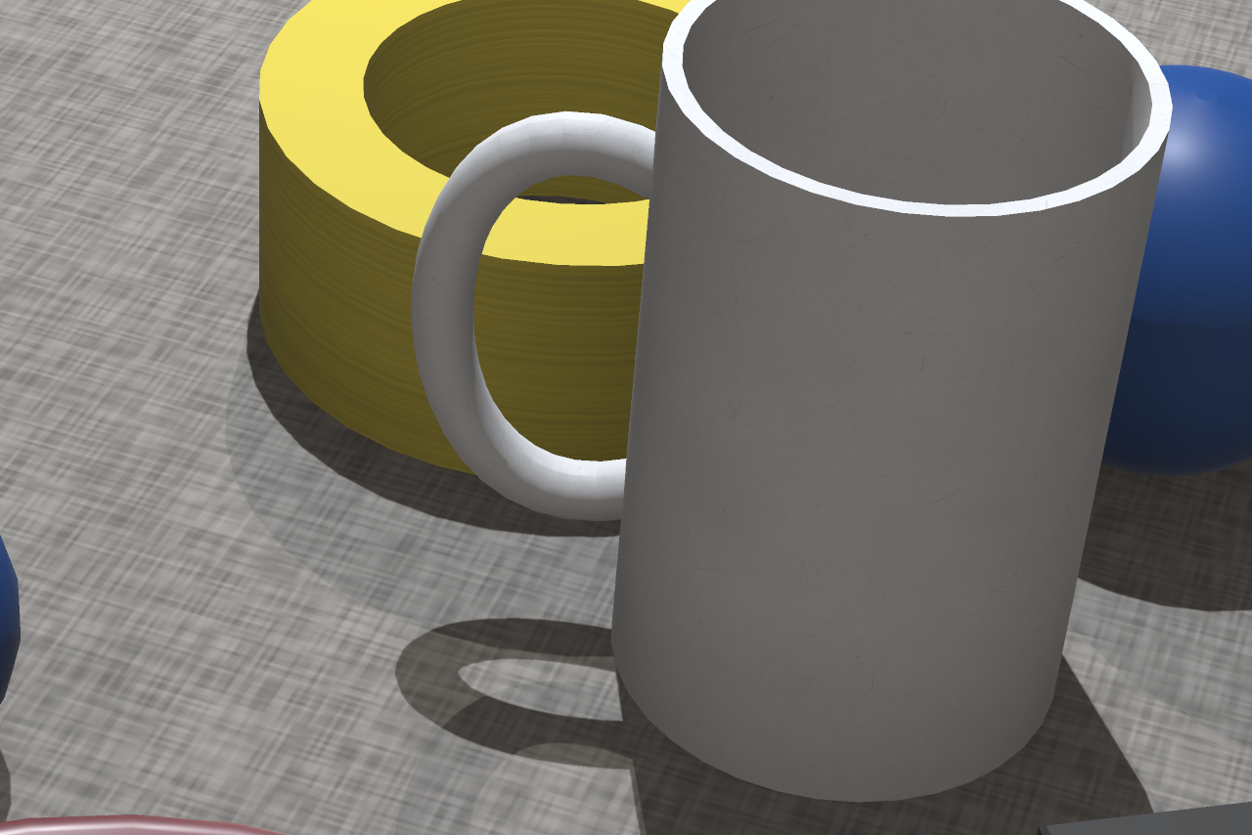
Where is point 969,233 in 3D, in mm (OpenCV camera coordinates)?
(48, -26, 443)

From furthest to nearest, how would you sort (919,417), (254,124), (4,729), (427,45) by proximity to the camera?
(254,124) → (427,45) → (4,729) → (919,417)

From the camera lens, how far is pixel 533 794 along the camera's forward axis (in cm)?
50.5

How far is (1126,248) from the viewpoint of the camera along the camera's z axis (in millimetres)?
464

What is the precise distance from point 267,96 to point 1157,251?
16.4cm

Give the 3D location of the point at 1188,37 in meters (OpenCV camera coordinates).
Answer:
(0.128, -0.086, 0.715)

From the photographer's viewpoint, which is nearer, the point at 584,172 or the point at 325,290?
the point at 584,172

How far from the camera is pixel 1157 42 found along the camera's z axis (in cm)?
71.3

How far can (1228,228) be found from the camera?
0.535 meters

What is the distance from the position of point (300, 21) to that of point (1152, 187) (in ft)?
0.649

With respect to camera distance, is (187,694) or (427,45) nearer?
(187,694)

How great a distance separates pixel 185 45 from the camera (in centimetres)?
68.2

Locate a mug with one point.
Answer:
[842,371]

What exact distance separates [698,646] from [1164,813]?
9.1 cm

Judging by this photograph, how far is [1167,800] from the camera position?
1.688ft

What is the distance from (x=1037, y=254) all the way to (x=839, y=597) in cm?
6.7

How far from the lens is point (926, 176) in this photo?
0.522 m

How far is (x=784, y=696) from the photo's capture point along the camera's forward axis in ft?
1.633
